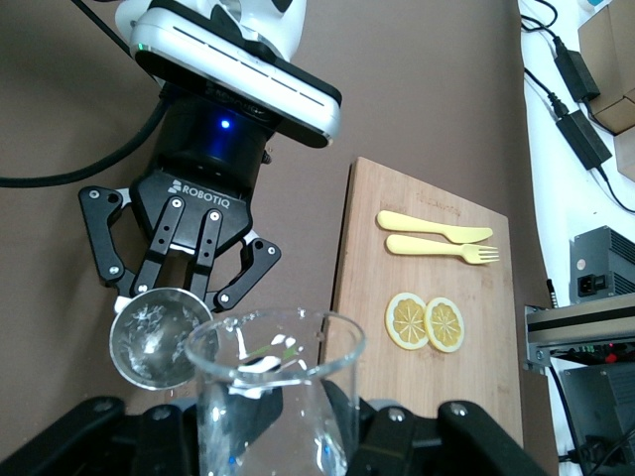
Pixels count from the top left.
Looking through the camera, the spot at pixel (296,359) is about 168 millimeters away.
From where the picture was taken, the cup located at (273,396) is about 109 millimeters away.
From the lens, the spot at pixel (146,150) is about 371 millimeters away.
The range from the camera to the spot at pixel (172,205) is 243 millimeters.
